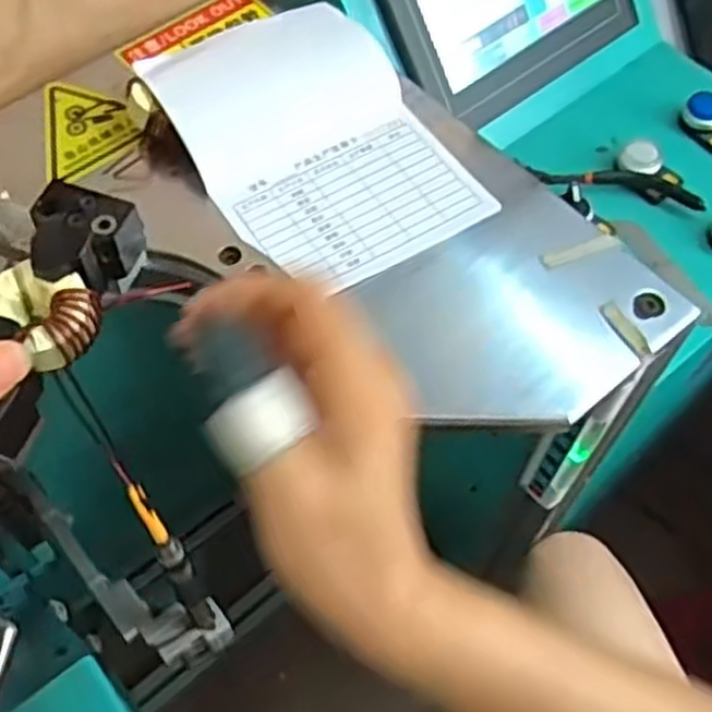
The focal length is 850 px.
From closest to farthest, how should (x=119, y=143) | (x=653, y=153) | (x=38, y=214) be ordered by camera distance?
(x=38, y=214)
(x=119, y=143)
(x=653, y=153)

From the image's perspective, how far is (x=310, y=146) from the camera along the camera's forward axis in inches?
19.64

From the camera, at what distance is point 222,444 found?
11.01 inches

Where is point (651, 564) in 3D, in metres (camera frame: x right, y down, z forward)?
(0.457, 0.326, 1.344)

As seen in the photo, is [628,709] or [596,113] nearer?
[628,709]

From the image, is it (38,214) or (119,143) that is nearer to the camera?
(38,214)

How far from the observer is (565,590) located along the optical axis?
710 millimetres

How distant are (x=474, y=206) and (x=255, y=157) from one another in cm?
12.8

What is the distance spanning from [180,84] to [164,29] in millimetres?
94

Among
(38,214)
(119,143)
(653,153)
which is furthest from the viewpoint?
(653,153)

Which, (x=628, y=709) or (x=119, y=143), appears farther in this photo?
(x=119, y=143)

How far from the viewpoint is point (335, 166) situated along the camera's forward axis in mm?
493

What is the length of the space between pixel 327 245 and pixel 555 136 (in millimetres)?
241

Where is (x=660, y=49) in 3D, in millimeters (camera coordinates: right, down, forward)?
(240, -244, 691)

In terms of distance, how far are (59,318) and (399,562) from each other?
0.480 feet

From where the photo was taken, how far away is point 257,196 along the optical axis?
477mm

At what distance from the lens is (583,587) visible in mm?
700

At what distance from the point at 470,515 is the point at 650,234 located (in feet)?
1.24

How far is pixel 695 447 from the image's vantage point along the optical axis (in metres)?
1.19

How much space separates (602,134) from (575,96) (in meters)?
0.04

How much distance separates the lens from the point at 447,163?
19.71 inches

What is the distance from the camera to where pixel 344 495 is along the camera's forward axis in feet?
0.90

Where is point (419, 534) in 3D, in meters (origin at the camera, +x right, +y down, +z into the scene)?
(0.022, 0.066, 0.310)
